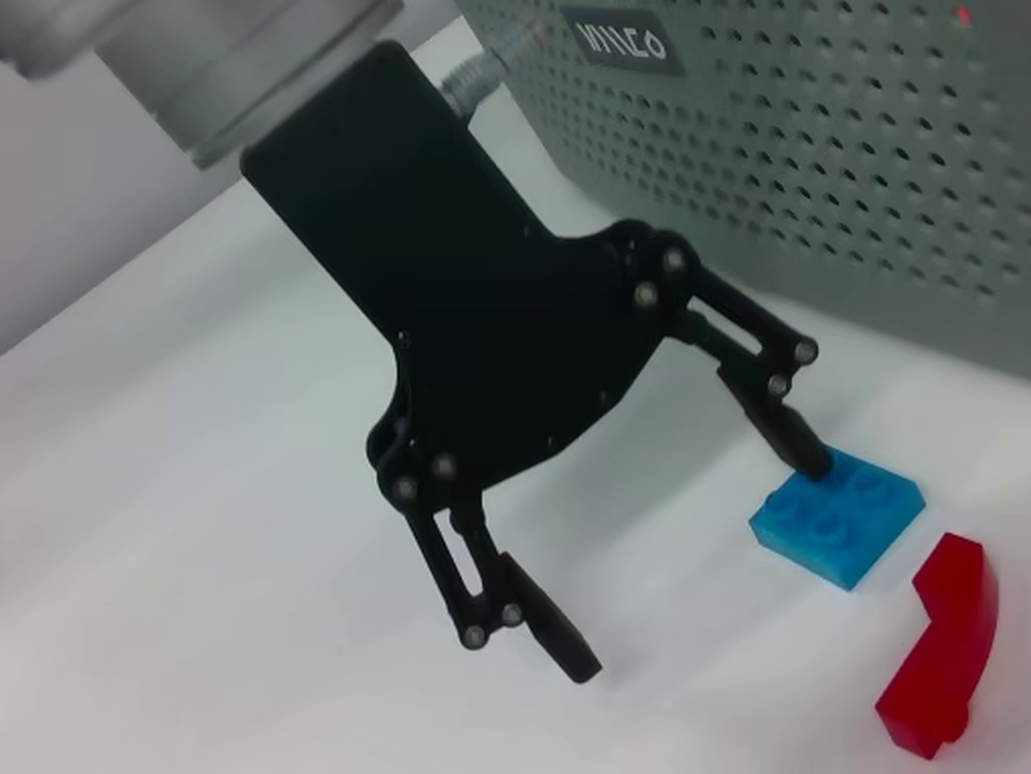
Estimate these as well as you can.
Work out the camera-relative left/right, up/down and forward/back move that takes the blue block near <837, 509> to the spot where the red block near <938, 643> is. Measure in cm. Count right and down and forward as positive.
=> (1.0, 2.1, -4.4)
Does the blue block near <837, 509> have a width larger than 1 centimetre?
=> yep
